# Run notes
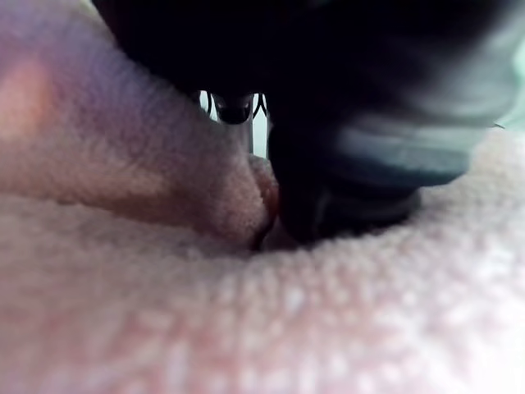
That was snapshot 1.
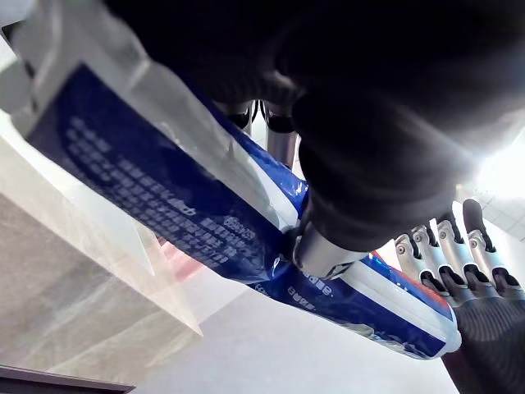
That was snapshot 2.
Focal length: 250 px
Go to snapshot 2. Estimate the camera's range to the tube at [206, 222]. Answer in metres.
0.087 m
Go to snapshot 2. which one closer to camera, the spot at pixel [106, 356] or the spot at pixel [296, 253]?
the spot at pixel [296, 253]
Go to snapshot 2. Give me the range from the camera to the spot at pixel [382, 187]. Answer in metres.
0.067 m
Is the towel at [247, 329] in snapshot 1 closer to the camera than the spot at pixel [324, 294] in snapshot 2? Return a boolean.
true
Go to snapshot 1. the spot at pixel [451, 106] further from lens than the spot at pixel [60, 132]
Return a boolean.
false
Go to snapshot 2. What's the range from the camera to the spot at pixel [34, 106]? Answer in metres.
0.063 m
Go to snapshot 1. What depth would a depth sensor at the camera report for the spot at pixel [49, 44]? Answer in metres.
0.075 m
